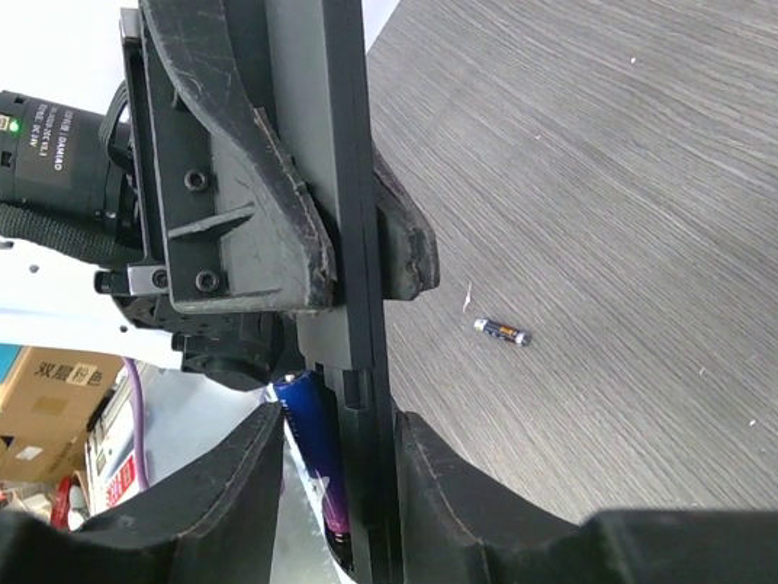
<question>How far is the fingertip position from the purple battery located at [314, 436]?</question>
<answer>0.012 metres</answer>
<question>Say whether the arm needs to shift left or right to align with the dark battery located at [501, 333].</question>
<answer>right</answer>
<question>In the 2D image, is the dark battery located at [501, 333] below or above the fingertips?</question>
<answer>above</answer>
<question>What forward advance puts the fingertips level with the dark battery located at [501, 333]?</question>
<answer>0.174 metres</answer>
